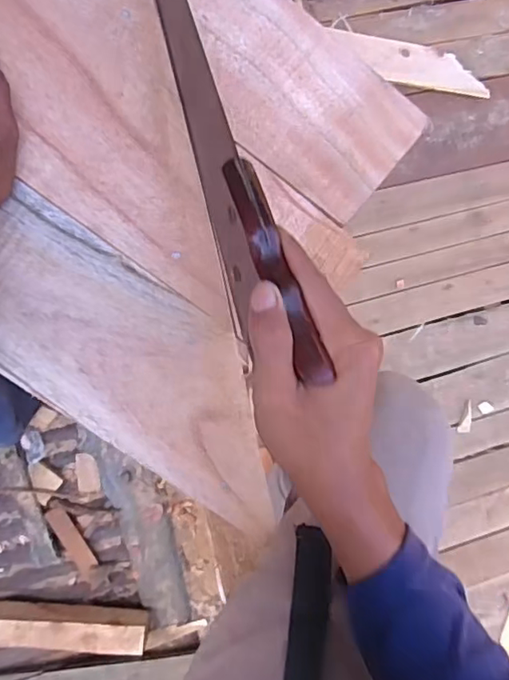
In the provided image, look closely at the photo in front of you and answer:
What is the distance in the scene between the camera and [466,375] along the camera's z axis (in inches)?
51.23

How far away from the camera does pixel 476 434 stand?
51.52 inches

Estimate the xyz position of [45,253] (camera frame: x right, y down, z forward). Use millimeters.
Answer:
(-148, -62, 386)

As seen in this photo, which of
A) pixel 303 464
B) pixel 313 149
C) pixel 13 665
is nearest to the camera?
pixel 303 464

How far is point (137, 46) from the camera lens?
1.271ft

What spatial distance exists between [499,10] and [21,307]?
56.17 inches

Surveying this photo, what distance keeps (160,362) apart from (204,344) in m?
0.04

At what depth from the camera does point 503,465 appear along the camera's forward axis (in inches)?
51.64

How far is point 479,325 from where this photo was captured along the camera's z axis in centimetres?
129.5

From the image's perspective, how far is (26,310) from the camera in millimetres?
387

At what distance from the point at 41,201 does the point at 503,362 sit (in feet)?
3.89

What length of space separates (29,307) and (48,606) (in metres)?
1.49

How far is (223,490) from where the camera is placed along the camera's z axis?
42.4 cm

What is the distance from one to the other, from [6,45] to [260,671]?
1.483 feet

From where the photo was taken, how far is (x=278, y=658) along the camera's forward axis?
14.62 inches

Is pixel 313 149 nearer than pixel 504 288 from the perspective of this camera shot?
Yes

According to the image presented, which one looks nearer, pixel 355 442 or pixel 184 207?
pixel 355 442

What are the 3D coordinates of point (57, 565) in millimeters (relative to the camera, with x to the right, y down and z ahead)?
(-553, 623, 1605)

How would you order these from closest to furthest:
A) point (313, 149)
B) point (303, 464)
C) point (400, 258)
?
1. point (303, 464)
2. point (313, 149)
3. point (400, 258)

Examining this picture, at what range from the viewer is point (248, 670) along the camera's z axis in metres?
0.38

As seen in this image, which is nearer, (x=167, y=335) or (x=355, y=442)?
(x=355, y=442)

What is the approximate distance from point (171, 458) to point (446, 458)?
0.22 meters

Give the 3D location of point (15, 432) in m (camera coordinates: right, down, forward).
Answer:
(-0.640, 0.242, 1.503)
